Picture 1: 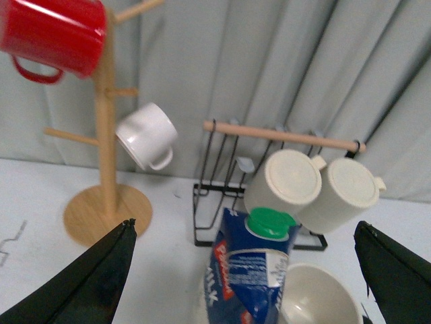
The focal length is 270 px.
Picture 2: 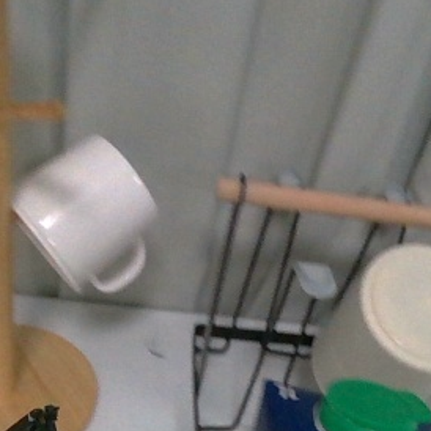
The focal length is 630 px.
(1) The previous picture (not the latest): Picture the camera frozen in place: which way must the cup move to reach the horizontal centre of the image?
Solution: right
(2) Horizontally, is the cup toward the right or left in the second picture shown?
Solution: left
